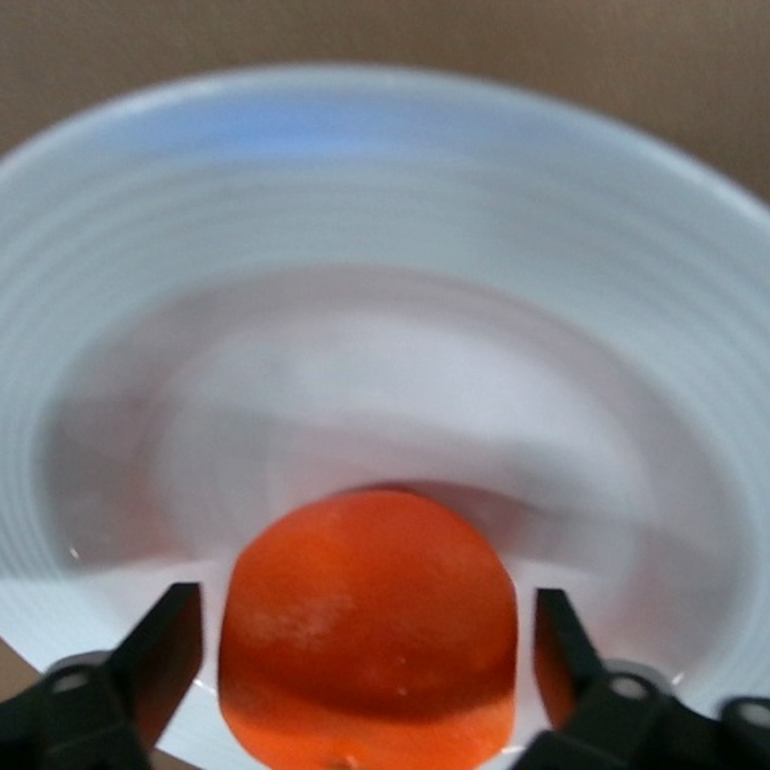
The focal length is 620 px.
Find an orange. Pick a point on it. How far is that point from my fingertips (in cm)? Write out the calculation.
Where the fingertips would meet: at (368, 626), depth ≈ 16.4 cm
Orange: at (369, 618), depth ≈ 12.7 cm
Ahead = object depth - fingertip depth = 12.7 - 16.4 = -3.7 cm
Right of the fingertips ≈ 0.3 cm
Down from the fingertips ≈ -1.6 cm
Straight-line distance = sqrt(ahead^2 + right^2 + down^2) = sqrt((-3.7)^2 + 0.3^2 + (-1.6)^2) = 4.0 cm
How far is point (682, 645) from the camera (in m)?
0.15
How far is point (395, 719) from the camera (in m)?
0.12
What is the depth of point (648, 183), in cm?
8.6
